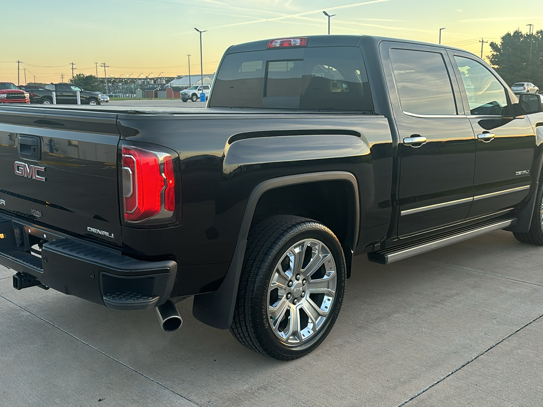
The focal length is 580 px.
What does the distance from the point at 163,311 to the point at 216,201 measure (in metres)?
0.62

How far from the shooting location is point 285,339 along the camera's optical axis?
3349mm

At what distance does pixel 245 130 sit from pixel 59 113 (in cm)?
103

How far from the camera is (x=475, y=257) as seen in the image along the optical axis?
560cm

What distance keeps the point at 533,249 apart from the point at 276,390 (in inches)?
151

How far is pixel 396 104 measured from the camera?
13.3 ft

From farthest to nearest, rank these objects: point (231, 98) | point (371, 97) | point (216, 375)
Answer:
point (231, 98)
point (371, 97)
point (216, 375)

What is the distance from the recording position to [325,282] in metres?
3.55

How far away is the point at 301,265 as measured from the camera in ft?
11.3

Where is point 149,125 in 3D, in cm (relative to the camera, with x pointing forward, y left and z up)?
(271, 57, 37)

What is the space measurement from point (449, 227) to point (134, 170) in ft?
9.39

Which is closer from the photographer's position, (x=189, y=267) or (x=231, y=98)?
(x=189, y=267)

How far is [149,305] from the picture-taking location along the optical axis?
2756mm

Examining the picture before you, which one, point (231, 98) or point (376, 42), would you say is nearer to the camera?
point (376, 42)

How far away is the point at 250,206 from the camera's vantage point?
10.1 ft

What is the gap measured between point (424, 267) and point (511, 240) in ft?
5.19

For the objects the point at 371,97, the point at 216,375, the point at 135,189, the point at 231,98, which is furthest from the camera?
the point at 231,98

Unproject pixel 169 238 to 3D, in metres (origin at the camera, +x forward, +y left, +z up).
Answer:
(2.79, 0.49, -0.17)

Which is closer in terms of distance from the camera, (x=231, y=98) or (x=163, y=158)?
(x=163, y=158)

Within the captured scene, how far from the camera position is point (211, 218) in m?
2.92

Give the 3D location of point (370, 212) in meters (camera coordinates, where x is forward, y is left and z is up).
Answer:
(3.81, -0.65, -0.06)

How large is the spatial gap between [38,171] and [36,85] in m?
79.3

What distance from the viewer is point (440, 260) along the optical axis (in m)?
5.49
